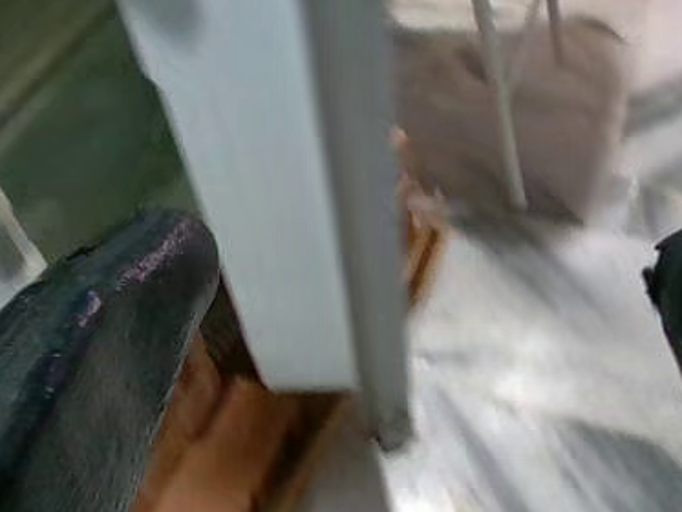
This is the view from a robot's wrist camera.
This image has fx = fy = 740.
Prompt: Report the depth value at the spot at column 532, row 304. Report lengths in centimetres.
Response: 101.6 centimetres

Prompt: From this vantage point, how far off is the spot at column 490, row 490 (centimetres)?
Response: 86.7 centimetres

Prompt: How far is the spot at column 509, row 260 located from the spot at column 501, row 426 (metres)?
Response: 0.261 metres

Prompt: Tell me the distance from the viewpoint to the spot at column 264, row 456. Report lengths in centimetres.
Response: 85.2 centimetres

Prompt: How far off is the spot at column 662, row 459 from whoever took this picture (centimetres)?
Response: 87.2 centimetres

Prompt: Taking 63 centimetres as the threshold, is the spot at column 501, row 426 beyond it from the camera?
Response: yep

